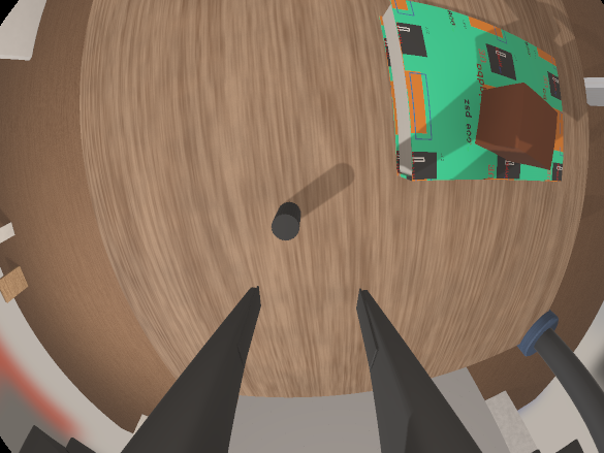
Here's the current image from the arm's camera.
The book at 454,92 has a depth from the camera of 10.5 centimeters.
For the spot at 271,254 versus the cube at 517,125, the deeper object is the spot at 271,254.
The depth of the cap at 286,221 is 13.4 centimeters.
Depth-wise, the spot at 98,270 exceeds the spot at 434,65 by 86.3 centimeters.
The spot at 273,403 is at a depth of 45.2 centimeters.
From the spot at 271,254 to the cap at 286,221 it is 5.0 centimeters.
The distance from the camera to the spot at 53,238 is 91.5 centimeters.
